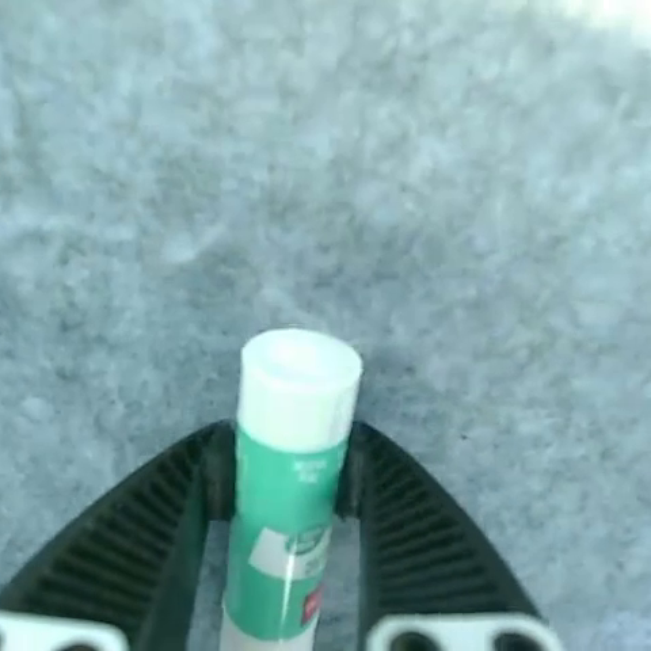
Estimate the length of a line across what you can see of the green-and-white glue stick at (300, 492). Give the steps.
Actual size ≈ 1.7 cm
Edges: (237, 488), (334, 495)
Apparent size = √((334 − 237)² + (495 − 488)²) = 97 px
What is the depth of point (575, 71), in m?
0.089
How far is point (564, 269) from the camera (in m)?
0.102
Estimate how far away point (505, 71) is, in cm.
8.9
